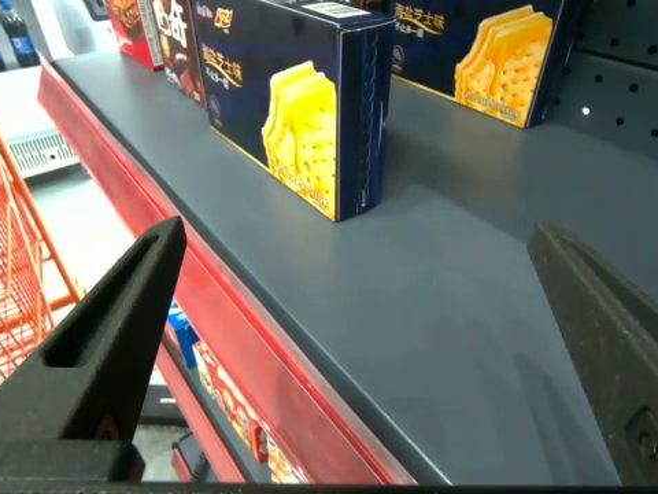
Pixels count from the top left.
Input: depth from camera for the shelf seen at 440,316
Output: 8.1 inches
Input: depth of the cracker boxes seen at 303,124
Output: 9.9 inches
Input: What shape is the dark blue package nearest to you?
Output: It is a rectangular box.
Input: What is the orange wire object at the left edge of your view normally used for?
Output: It looks like a shopping cart or basket, which is normally used for carrying goods around a store.
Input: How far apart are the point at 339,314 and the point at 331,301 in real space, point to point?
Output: 0.4 inches
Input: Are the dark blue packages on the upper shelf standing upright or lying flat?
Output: Standing upright
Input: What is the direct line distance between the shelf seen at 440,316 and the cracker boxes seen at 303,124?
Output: 5.1 inches
